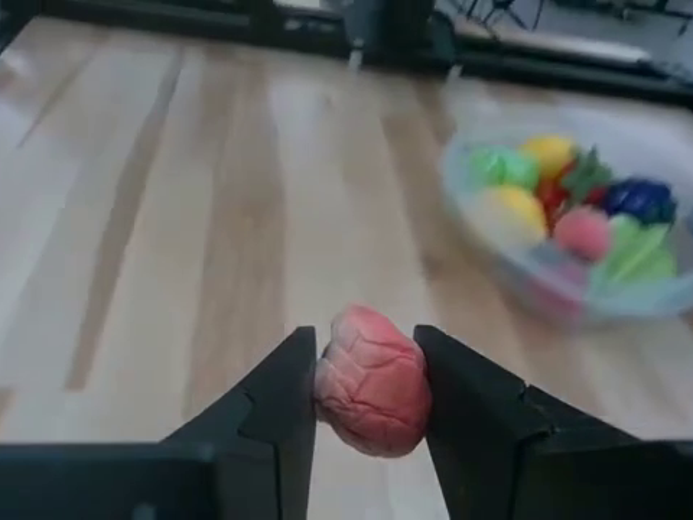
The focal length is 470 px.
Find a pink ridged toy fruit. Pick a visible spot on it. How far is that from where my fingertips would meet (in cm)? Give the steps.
Where the fingertips would meet: at (366, 342), depth ≈ 10.9 cm
Pink ridged toy fruit: at (371, 392), depth ≈ 8.9 cm
Ahead = object depth - fingertip depth = 8.9 - 10.9 = -2.0 cm
Right of the fingertips ≈ -0.1 cm
Down from the fingertips ≈ 0.6 cm
Distance = sqrt(ahead^2 + right^2 + down^2) = sqrt((-2.0)^2 + (-0.1)^2 + 0.6^2) = 2.1 cm
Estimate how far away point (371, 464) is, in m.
0.207
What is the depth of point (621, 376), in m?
0.264
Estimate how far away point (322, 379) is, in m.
0.091
